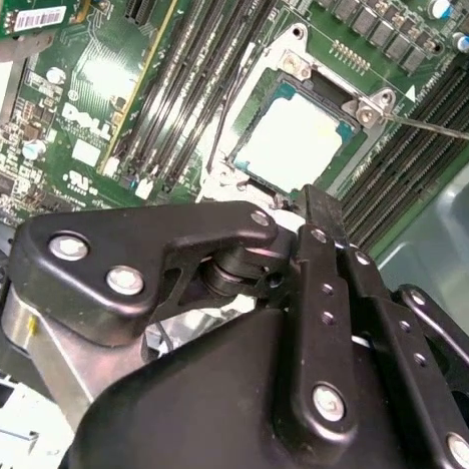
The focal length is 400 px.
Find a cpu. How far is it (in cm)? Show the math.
Location: (292, 140)
Opposite edges: (267, 181), (318, 108)
Span in the image = √((318 - 267)² + (181 - 108)²) = 89 px
True span ≈ 4.8 cm
Depth = focal length × true span / span in the image = 400 × 4.8 / 89 = 21.6 cm
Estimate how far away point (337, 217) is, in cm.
15.3
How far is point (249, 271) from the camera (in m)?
0.110
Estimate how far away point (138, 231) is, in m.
0.083
